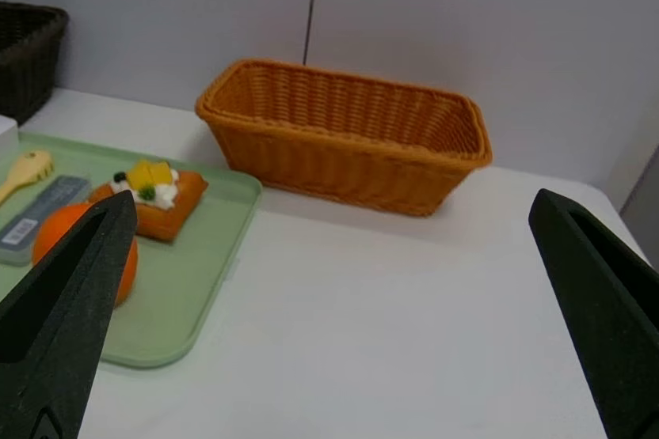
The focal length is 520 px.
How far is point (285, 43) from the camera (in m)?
0.624
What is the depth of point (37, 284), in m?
0.086
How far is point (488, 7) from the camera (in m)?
0.566
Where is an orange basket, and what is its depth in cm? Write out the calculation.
Pixel: (351, 139)
Edge pixels: (196, 111), (488, 164)
Span in the image = √((488 - 196)² + (164 - 111)²) = 297 px
Physical span ≈ 27.3 cm
Distance from the camera = focal length · physical span / span in the image = 520 · 27.3 / 297 = 47.8 cm
